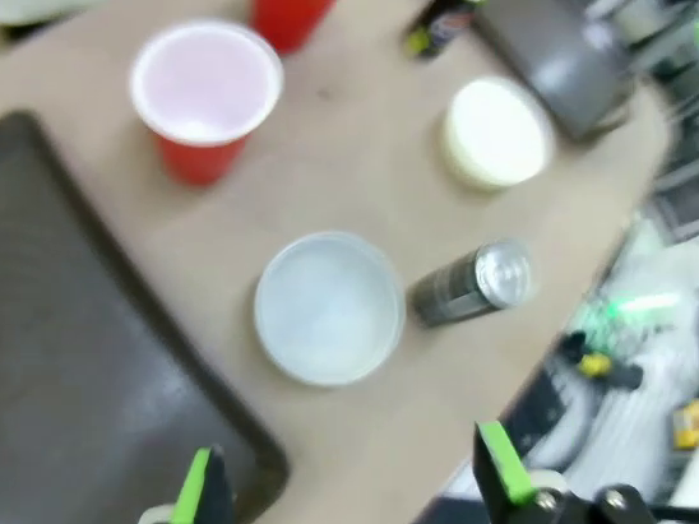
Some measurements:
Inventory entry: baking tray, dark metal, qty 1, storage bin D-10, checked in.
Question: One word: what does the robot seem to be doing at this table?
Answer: Grasping

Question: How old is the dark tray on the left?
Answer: Can't tell from a photo.

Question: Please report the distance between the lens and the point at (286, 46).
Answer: 41.2 cm.

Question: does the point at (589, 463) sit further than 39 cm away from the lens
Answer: Yes.

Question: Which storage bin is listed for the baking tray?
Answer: The baking tray is listed in bin D-10.

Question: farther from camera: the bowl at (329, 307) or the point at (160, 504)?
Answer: The bowl at (329, 307).

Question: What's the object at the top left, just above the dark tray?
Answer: It's a red cup with a white rim.

